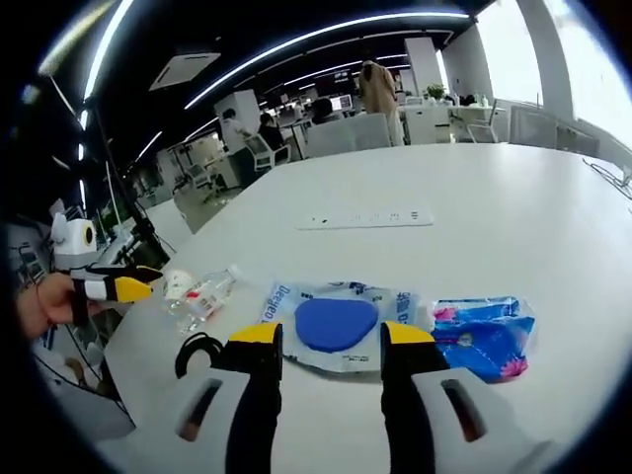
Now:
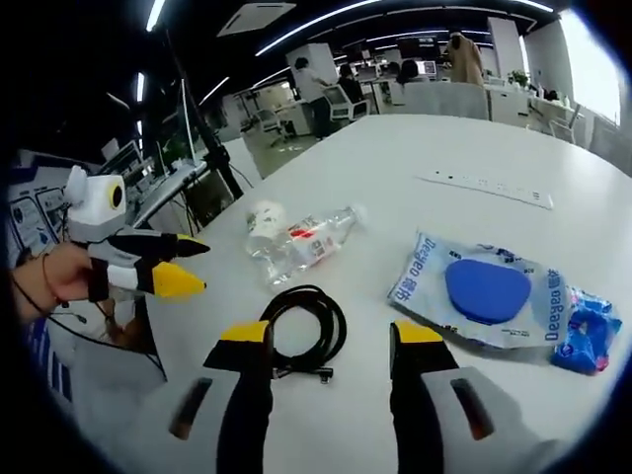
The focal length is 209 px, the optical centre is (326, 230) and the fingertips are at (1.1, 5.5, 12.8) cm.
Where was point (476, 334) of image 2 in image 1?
[314, 361]
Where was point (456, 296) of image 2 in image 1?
[302, 331]
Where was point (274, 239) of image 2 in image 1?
[179, 300]
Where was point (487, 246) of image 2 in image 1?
[337, 283]
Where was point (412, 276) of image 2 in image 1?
[267, 318]
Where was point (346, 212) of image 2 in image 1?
[226, 273]
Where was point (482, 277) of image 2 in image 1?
[328, 312]
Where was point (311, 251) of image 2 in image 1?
[201, 307]
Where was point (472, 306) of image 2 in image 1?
[315, 338]
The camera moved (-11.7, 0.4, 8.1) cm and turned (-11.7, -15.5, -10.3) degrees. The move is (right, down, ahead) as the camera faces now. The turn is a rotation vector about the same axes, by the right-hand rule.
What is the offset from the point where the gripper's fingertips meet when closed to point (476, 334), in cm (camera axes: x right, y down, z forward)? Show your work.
In image 1: (314, 361)
Lens distortion: too large to triangulate
Estimated depth ≈ 14.1 cm
Right of the camera ≈ 14.2 cm
Down from the camera ≈ 9.8 cm
From the fingertips = (right, down, depth) − fingertips = (14.2, 9.8, 14.1) − (1.1, 5.5, 12.8) = (13.1, 4.3, 1.3) cm
Is that point where the fingertips would close? no
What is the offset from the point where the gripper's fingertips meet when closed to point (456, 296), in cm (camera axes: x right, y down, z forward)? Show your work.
In image 1: (302, 331)
Lens distortion: too large to triangulate
Estimated depth ≈ 18.0 cm
Right of the camera ≈ 13.6 cm
Down from the camera ≈ 6.9 cm
From the fingertips = (right, down, depth) − fingertips = (13.6, 6.9, 18.0) − (1.1, 5.5, 12.8) = (12.5, 1.4, 5.2) cm
Is that point where the fingertips would close? no
